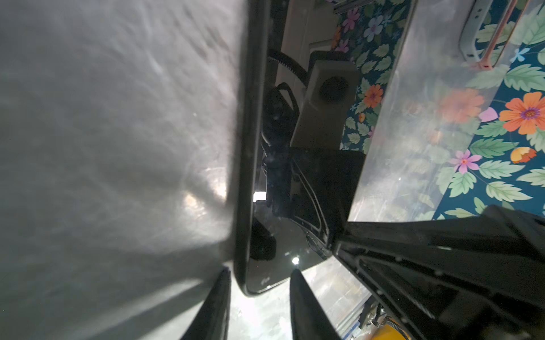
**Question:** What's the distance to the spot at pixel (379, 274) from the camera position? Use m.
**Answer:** 0.105 metres

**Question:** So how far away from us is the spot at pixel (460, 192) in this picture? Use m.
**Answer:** 0.547 metres

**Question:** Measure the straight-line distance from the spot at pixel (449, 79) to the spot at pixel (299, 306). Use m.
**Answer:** 0.267 metres

